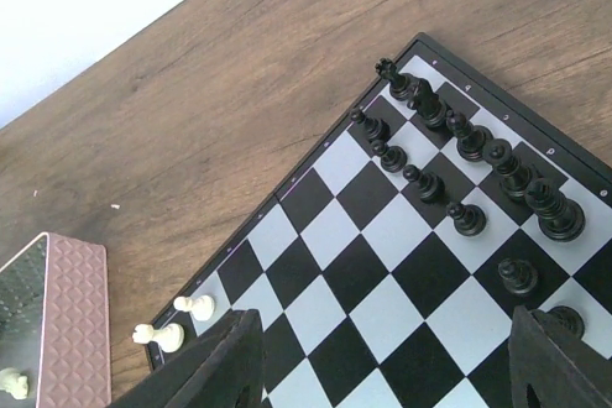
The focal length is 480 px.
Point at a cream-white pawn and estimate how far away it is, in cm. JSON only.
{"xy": [200, 307], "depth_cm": 30.4}
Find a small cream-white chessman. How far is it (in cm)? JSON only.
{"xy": [8, 381], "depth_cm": 40.2}
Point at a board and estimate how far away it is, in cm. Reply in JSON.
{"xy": [385, 307], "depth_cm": 24.4}
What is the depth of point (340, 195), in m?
0.288
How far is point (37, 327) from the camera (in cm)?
43.6
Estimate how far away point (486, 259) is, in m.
0.226
